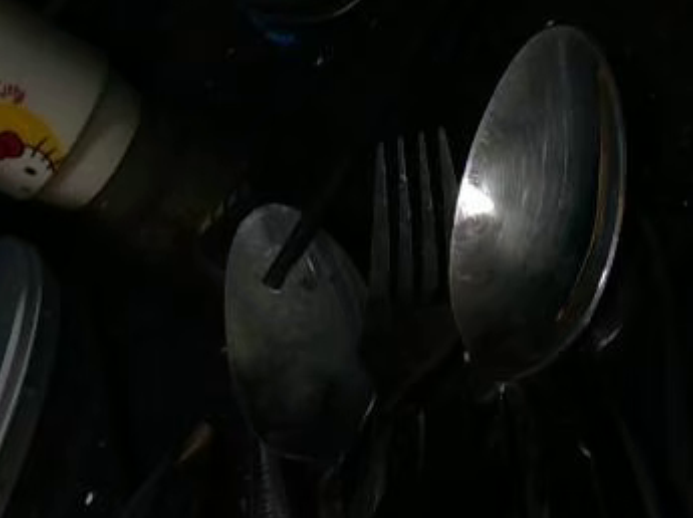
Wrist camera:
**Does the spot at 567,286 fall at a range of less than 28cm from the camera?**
yes

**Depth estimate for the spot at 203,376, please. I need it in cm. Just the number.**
23.8

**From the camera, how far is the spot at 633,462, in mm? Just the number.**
94

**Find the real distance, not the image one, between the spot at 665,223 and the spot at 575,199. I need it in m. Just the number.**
0.015

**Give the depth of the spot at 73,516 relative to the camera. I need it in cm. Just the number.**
26.2

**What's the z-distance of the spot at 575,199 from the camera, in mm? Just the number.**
120

